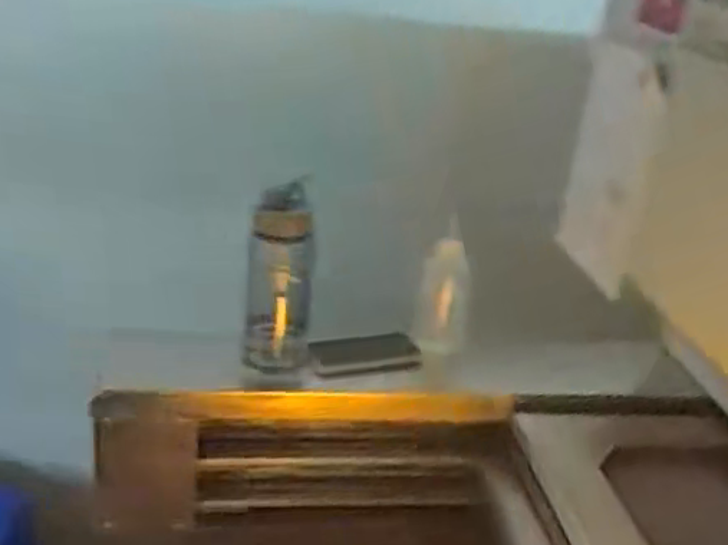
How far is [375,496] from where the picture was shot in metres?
1.218

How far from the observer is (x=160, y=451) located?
44.58 inches

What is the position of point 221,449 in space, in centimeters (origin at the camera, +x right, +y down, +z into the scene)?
(-20.1, 25.1, 115.6)

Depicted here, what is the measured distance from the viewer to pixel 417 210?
4.431 feet

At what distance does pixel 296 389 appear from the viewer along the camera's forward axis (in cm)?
114.3

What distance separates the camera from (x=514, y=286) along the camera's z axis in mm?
1353

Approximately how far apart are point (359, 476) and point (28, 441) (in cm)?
89.0

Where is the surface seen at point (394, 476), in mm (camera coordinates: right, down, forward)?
(45, 303, 1209)

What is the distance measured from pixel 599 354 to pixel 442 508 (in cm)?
37.9

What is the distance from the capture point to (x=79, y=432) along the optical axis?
171.8 cm

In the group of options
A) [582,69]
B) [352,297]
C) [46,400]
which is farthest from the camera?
[46,400]

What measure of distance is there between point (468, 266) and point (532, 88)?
0.369 metres

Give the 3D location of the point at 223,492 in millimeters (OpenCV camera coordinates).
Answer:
(-205, 321, 1190)

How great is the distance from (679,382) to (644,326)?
0.112 m

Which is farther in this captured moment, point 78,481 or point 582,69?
point 78,481

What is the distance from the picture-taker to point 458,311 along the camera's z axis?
1.420m

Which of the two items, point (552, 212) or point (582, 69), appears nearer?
point (582, 69)

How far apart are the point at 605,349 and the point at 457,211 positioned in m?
0.340

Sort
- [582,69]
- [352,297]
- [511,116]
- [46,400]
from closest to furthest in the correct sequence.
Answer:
[582,69] → [511,116] → [352,297] → [46,400]

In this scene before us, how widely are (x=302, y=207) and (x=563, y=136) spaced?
0.381 metres

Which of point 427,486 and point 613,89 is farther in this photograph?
point 427,486

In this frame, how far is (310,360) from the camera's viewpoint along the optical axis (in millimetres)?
1174

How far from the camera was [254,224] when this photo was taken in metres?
1.075
